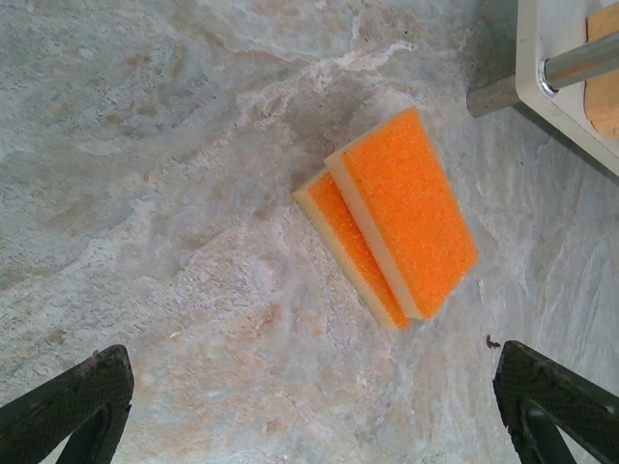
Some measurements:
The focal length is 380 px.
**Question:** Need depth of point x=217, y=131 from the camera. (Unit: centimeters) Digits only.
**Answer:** 20.8

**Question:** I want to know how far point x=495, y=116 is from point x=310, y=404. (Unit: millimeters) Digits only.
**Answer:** 320

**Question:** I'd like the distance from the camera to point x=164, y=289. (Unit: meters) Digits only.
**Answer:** 0.187

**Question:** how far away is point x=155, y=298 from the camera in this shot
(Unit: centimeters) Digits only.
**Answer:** 18.4

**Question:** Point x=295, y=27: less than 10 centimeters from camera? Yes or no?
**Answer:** No

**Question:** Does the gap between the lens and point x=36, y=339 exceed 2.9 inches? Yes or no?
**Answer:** Yes

